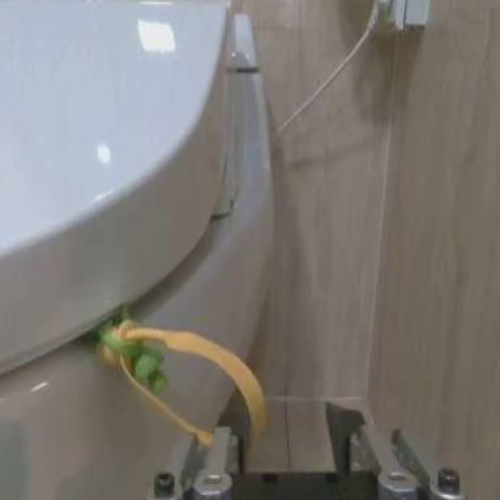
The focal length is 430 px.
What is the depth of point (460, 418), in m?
0.532
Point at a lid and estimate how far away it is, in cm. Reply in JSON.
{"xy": [105, 94], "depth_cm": 34.8}
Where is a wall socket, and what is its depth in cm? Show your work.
Position in the image: (406, 11)
Edge pixels: (392, 3), (429, 5)
Apparent size = sqrt((429 - 392)^2 + (5 - 3)^2) = 37 px
Physical size: about 5.6 cm
Depth = focal length * physical size / apparent size = 430 * 5.6 / 37 = 65.1 cm
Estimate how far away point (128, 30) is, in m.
0.442
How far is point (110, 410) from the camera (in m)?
0.250
